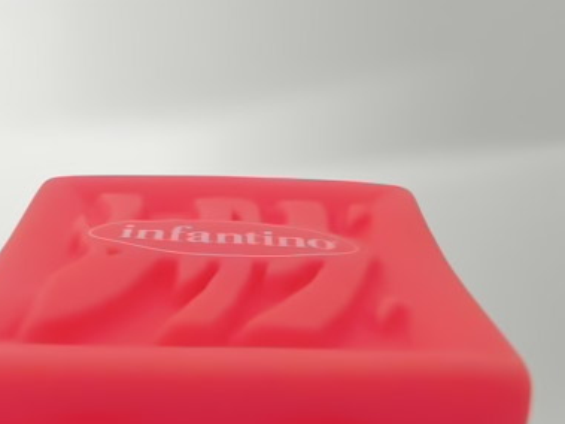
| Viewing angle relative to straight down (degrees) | 19 |
